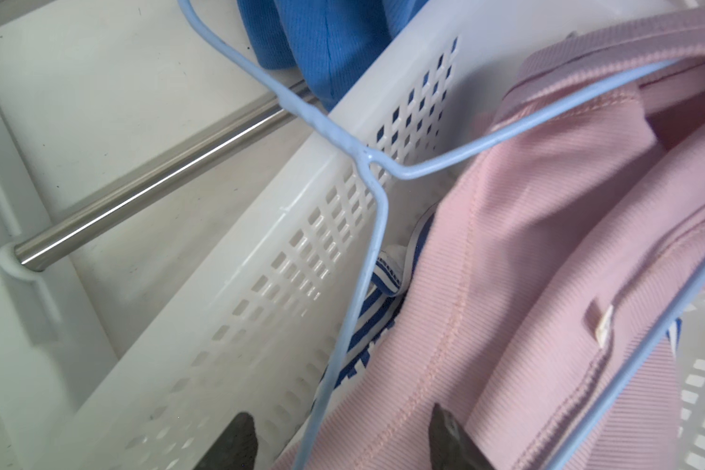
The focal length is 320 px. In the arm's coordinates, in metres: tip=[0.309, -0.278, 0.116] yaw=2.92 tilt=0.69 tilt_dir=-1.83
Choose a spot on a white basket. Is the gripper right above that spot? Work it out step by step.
White basket: pixel (233, 351)
Where the gripper would land: (342, 403)
Offset right in the image: about -0.044 m
Offset up in the image: about 0.019 m
Image right, in the arm's axes = (cos(yaw), sin(yaw)) = (cos(2.92), sin(2.92)) = (-0.976, 0.220)
Image up, in the arm's axes = (-sin(yaw), cos(yaw)) = (-0.220, -0.976)
Move = offset right * image right + offset up * image up = -0.044 * (-0.976, 0.220) + 0.019 * (-0.220, -0.976) = (0.039, -0.028) m
Goal = tip + move = (0.309, -0.278) + (0.039, -0.028) = (0.348, -0.306) m
Length of the move = sqrt(0.039^2 + (-0.028)^2) = 0.048 m
Lined up (within 0.02 m)? 0.048 >= 0.02, so no
